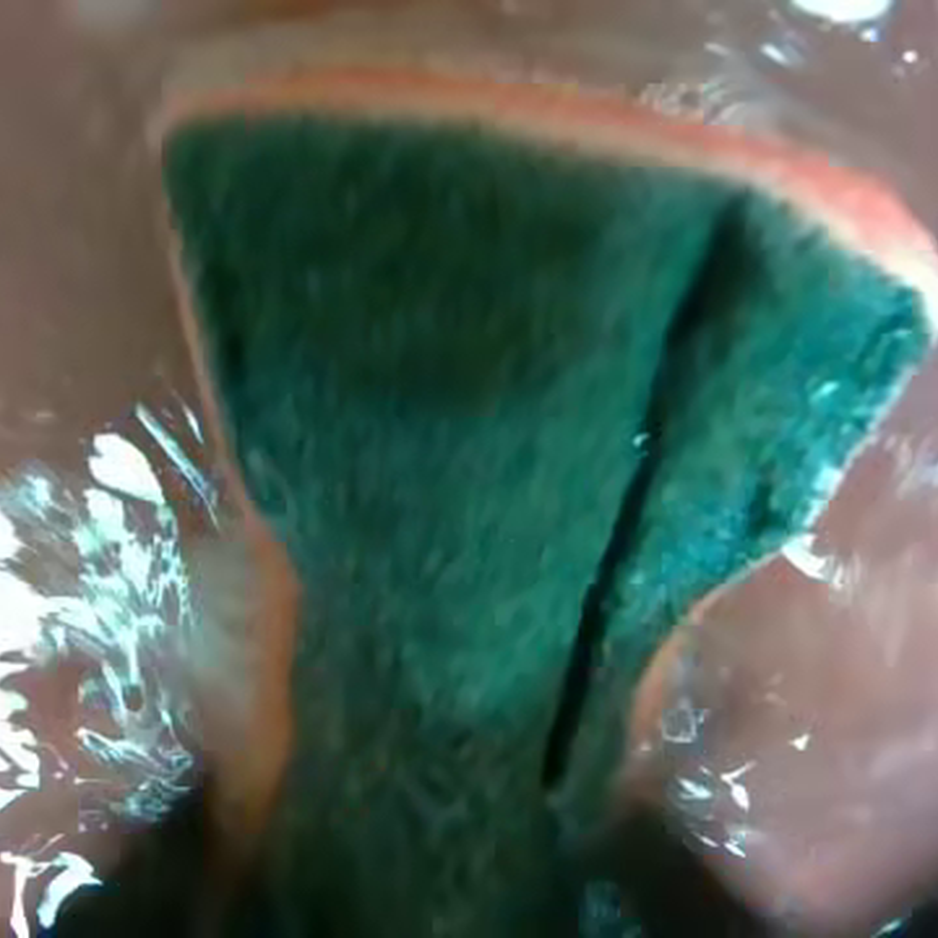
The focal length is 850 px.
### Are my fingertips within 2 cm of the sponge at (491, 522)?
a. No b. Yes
a

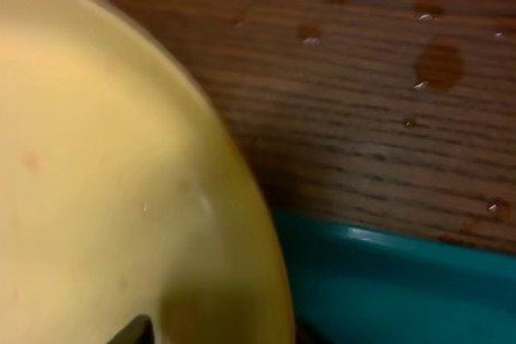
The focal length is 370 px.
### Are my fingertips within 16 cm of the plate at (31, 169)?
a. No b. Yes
b

